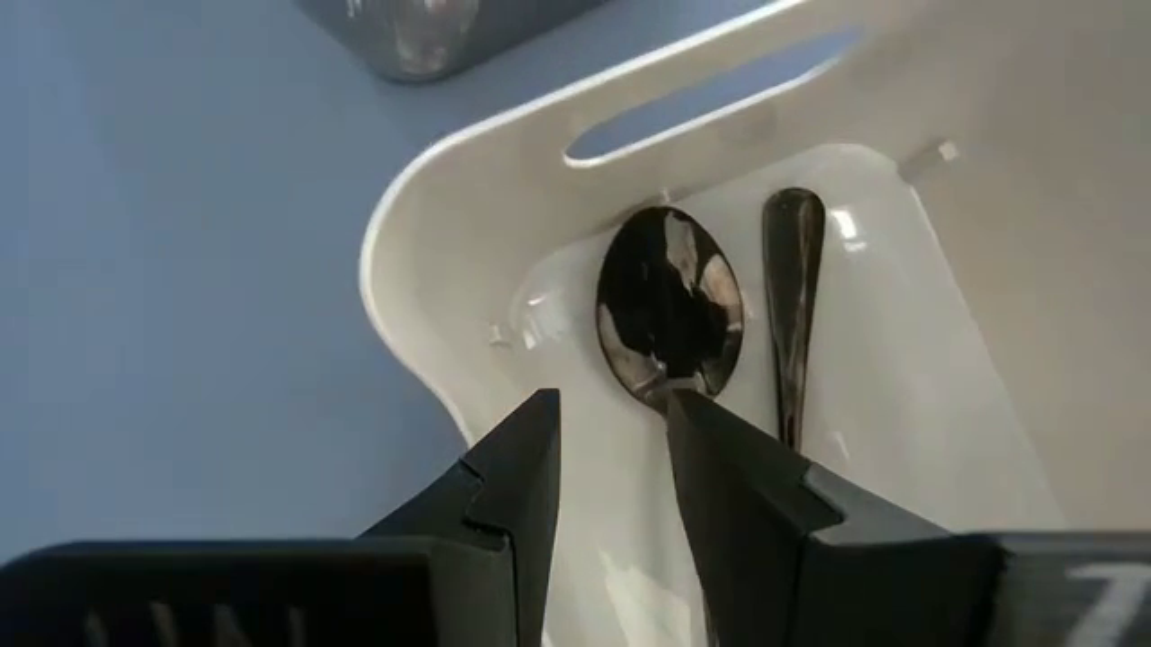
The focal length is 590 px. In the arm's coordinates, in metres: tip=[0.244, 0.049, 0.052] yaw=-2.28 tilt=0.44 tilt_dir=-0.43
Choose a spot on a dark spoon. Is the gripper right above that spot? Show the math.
Dark spoon: at (669, 324)
Where the gripper would land: (636, 405)
Offset right in the image ≈ 0.009 m
Offset up in the image ≈ 0.022 m
Image right, in the arm's axes = (cos(yaw), sin(yaw)) = (cos(-2.28), sin(-2.28)) = (-0.651, -0.759)
Image up, in the arm's axes = (-sin(yaw), cos(yaw)) = (0.759, -0.651)
Move = offset right × image right + offset up × image up = 0.009 × (-0.651, -0.759) + 0.022 × (0.759, -0.651) = (0.011, -0.021) m
Target = tip + move = (0.244, 0.049) + (0.011, -0.021) = (0.255, 0.028) m
Distance to move = √(0.011² + (-0.021)²) = 0.024 m
Lined up (within 0.02 m)? 0.024 ≥ 0.02, so no
